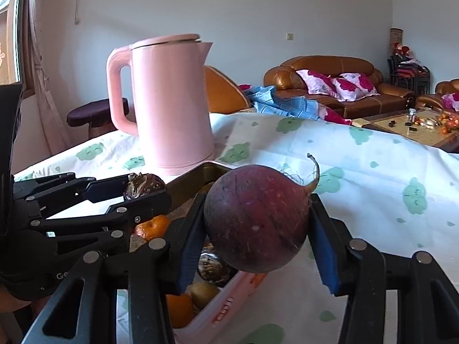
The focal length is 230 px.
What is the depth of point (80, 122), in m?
1.51
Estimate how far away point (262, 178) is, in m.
0.10
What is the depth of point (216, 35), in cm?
238.0
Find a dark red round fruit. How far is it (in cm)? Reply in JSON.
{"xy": [257, 219], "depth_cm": 8.8}
